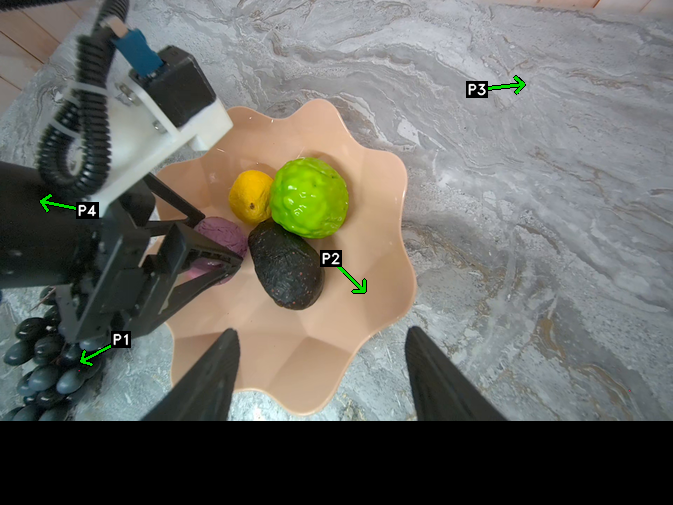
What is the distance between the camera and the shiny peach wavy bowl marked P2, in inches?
Estimated at 7.9 inches.
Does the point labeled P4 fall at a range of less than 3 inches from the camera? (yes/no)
no
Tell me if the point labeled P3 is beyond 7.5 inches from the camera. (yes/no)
yes
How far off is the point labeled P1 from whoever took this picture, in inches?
Roughly 8.8 inches.
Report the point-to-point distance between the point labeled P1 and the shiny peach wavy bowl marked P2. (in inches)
About 10.8 inches apart.
